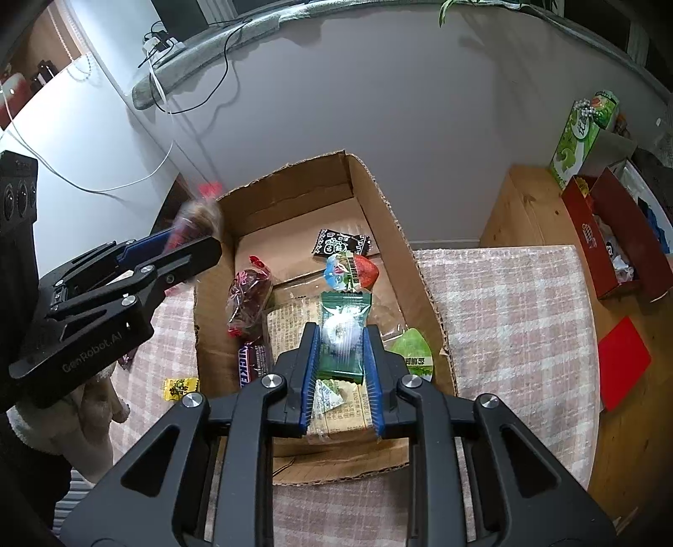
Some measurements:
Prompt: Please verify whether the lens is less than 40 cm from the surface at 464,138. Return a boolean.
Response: false

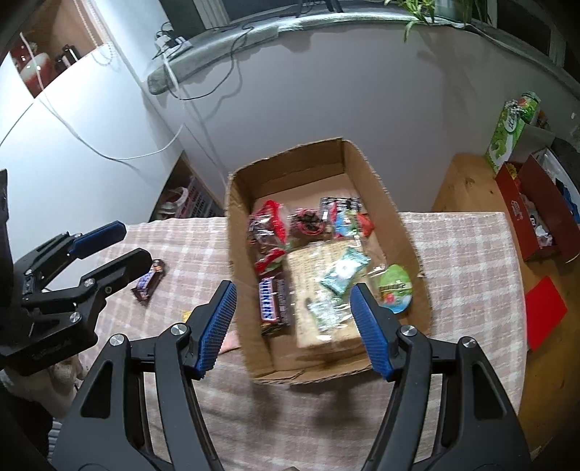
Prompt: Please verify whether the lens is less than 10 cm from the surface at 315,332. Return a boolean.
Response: false

